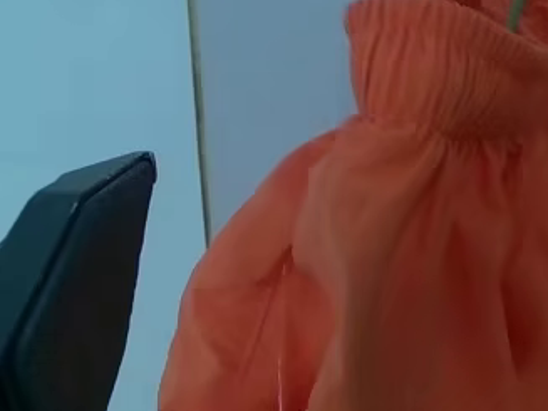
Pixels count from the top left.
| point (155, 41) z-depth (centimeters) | 45 |
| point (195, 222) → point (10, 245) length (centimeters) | 32 |
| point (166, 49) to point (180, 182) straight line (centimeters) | 10 |
